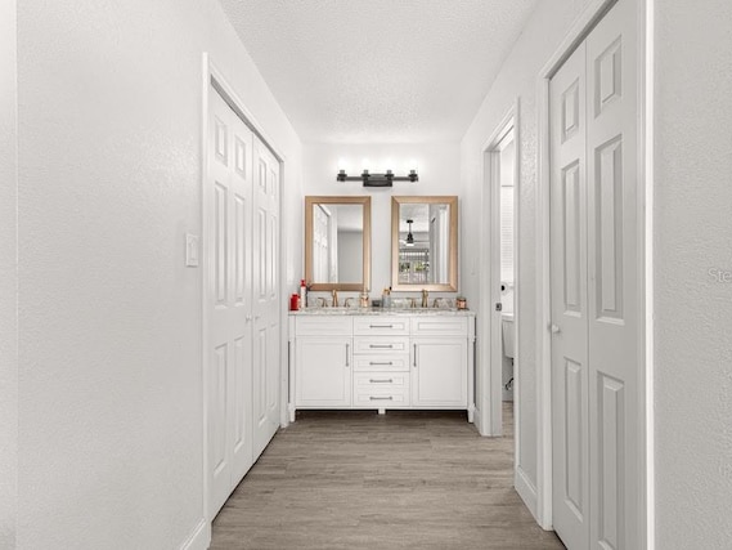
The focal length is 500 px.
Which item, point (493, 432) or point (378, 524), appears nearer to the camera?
point (378, 524)

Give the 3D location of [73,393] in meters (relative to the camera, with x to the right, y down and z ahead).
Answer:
(-0.71, 0.29, 1.24)

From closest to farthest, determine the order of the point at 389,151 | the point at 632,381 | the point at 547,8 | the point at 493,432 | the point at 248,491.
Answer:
1. the point at 632,381
2. the point at 547,8
3. the point at 248,491
4. the point at 493,432
5. the point at 389,151

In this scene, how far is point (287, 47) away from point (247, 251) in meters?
1.15

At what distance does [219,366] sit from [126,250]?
3.45 ft

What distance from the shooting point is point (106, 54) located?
1.39 meters

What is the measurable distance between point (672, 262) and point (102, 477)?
156 centimetres

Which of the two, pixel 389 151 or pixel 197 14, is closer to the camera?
pixel 197 14

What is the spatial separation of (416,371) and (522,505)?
1.66 metres

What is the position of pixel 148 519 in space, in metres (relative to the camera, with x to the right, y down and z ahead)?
(-0.69, 0.78, 1.63)

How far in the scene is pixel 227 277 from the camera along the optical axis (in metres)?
2.55

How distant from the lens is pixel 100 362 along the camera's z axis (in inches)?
53.8

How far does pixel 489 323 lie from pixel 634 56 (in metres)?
2.51

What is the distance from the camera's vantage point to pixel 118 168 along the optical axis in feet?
4.78

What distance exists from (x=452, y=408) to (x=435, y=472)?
46.2 inches

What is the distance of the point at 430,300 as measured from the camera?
457 centimetres

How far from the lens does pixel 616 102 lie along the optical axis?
5.23ft

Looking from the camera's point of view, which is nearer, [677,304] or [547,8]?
[677,304]

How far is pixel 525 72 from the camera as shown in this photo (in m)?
2.54

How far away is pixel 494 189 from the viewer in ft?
11.9

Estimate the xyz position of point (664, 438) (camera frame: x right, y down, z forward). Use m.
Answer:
(0.75, 0.41, 1.25)

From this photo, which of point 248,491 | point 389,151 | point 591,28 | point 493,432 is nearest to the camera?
point 591,28

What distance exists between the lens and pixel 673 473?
3.96 ft
